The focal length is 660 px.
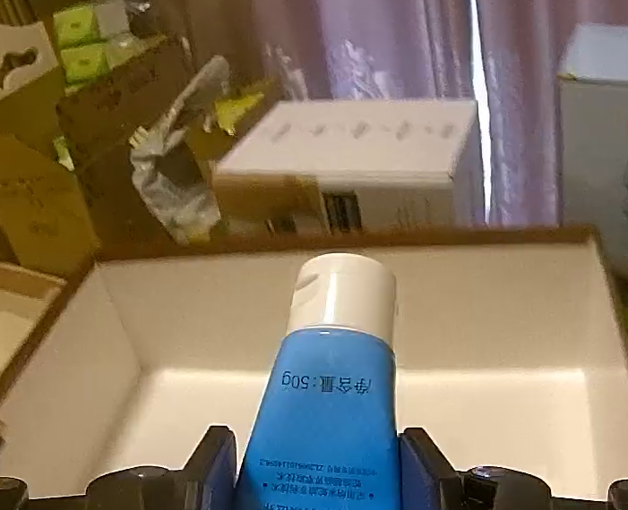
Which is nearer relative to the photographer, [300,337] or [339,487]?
[339,487]

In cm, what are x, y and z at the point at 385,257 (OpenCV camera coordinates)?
(4.4, 0.1, 41.2)

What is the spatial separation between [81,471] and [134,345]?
0.375 ft

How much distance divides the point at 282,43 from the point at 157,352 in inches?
50.37

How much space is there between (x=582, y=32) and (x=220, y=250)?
0.288 m

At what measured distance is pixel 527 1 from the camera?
1.264m

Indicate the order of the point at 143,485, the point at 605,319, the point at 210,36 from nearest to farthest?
the point at 143,485 → the point at 605,319 → the point at 210,36

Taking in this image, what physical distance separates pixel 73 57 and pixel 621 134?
1259 mm

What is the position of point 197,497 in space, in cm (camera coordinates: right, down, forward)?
(-1.9, 3.8, 10.0)

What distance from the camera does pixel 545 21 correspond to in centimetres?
127.5

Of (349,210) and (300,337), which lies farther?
(349,210)

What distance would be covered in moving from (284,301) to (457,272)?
4.61 inches

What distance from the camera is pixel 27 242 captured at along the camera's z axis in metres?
1.228

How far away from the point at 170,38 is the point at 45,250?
0.493m

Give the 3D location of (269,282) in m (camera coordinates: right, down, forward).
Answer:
(-0.029, 0.018, 0.441)

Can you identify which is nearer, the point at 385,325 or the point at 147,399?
the point at 385,325

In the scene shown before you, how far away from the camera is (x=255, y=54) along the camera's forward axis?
168.4 centimetres

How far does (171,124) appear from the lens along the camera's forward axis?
1113 mm

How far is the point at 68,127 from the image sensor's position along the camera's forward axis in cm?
105.1

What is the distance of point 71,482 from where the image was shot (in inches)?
16.10

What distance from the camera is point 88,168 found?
3.614ft

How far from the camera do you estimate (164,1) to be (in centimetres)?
175.7

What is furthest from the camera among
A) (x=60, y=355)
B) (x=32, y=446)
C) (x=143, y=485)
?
(x=60, y=355)
